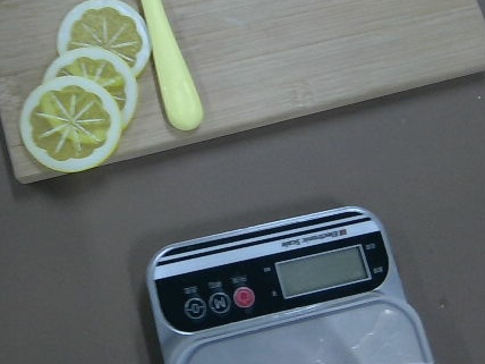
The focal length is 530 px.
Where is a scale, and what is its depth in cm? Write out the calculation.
Location: (264, 305)
Edge pixels: (164, 360), (409, 306)
Size in pixels = √((409 - 164)² + (360 - 306)²) = 251 px
Real size ≈ 14.0 cm
Distance from the camera = focal length · real size / size in pixels = 530 · 14.0 / 251 = 29.6 cm
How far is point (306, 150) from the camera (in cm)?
34.8
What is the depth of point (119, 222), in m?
0.327
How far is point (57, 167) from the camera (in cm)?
30.8
